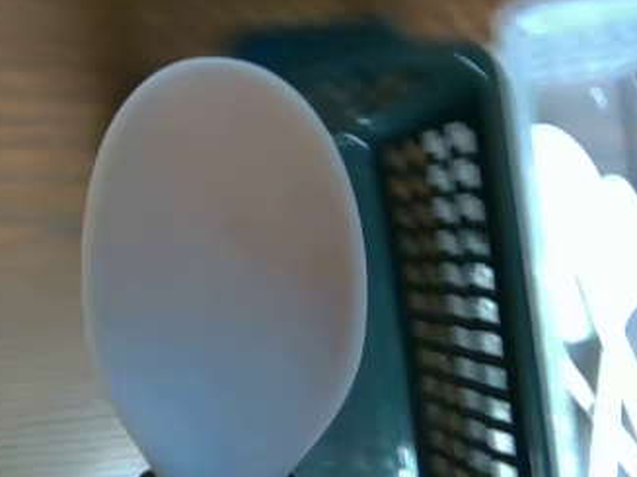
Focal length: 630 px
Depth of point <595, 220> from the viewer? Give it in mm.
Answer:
Maybe 322 millimetres.
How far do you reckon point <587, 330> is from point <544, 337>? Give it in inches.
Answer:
4.2 inches or so.
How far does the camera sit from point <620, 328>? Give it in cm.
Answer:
Maybe 33.3 centimetres.
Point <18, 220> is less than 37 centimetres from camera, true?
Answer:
yes
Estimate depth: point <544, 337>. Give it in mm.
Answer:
Roughly 231 millimetres.
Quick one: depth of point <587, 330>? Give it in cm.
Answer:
Point <587, 330> sits about 32.5 centimetres away.
